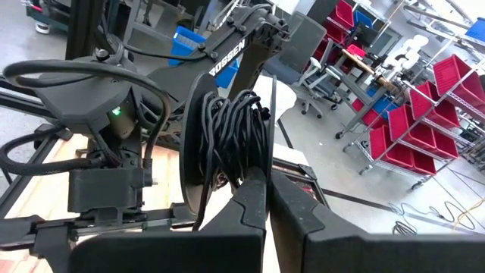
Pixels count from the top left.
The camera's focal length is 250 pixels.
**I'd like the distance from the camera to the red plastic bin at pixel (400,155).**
306.7cm

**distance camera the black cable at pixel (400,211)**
284.4cm

